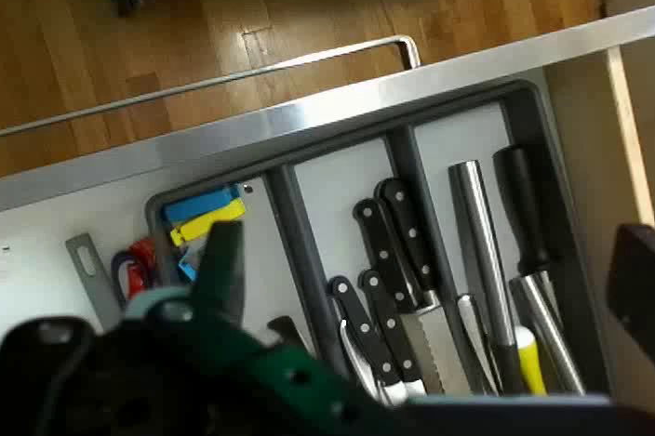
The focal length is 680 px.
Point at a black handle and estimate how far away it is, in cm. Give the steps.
Pixel: (514, 170)
Edges: (510, 146), (536, 269)
Size in the image = sqrt((536 - 510)^2 + (269 - 146)^2) = 126 px
Real size ≈ 11.2 cm
Distance = focal length * real size / size in the image = 680 * 11.2 / 126 = 60.4 cm
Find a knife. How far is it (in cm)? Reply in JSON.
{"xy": [369, 279], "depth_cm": 58.2}
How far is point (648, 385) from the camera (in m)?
0.580
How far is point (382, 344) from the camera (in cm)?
58.1
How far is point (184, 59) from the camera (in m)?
1.207
